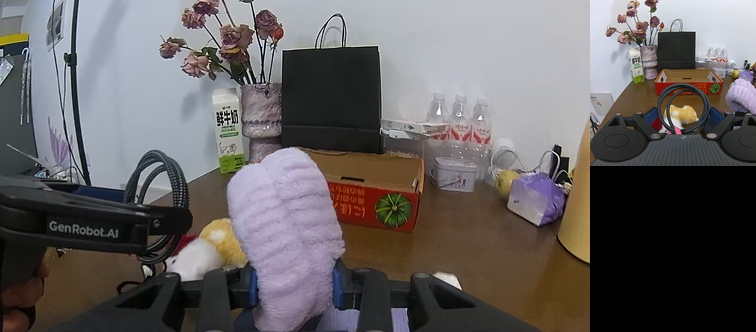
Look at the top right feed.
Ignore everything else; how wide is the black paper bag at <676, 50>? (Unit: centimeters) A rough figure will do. 26 cm.
